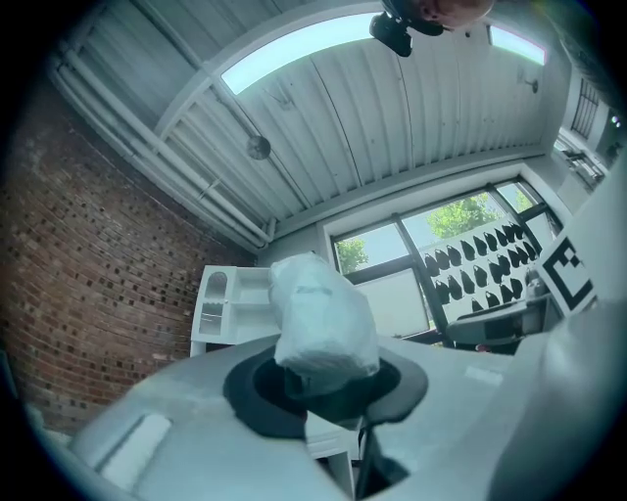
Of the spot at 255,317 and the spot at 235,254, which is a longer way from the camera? The spot at 235,254
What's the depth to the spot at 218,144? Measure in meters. 1.13 m
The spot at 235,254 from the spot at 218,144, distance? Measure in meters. 1.32 m
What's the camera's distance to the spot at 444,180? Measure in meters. 1.39 m
